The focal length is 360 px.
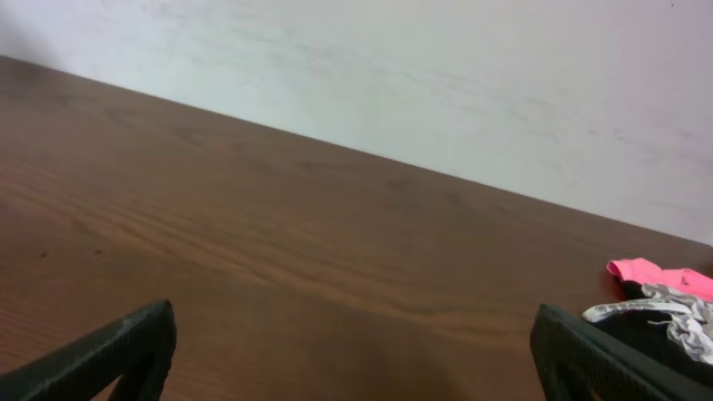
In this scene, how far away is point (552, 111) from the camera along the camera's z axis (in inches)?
21.29

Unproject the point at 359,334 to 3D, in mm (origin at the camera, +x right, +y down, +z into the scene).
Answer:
(5, 112, 298)

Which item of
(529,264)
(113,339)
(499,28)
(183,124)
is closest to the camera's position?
(113,339)

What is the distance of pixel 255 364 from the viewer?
25.8 centimetres

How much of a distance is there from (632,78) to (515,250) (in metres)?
0.303

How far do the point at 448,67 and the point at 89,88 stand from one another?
59.0cm

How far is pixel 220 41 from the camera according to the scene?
57.3 centimetres

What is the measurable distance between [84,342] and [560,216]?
2.063ft

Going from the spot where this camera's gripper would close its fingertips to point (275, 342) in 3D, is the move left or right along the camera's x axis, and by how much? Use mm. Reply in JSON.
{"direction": "left", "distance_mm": 59}

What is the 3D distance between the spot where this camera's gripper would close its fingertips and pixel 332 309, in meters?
0.229

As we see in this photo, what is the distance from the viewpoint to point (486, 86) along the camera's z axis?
21.22 inches

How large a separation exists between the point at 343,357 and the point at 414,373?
0.057 m

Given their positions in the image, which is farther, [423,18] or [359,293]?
[423,18]

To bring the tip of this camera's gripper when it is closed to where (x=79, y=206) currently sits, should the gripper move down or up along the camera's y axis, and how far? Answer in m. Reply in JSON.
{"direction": "up", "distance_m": 0.027}

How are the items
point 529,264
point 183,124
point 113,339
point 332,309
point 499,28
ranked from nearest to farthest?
point 113,339, point 332,309, point 529,264, point 499,28, point 183,124

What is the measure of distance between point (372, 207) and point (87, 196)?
0.317m

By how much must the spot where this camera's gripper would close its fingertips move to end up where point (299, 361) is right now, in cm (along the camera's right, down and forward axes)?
(-4.0, 8.5, 17.2)

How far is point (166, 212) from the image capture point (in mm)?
376

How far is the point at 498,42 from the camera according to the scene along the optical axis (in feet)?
1.674

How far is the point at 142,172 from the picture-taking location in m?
0.427

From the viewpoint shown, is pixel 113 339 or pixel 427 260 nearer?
pixel 113 339

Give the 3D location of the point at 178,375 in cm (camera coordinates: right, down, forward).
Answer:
(-11.6, 11.8, 23.8)

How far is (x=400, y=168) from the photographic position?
0.593m

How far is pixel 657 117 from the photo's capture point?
0.521 m

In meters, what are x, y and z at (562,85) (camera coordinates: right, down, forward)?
(0.304, -0.166, 0.522)

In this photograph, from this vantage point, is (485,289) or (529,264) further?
(529,264)

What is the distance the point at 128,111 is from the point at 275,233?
35.9cm
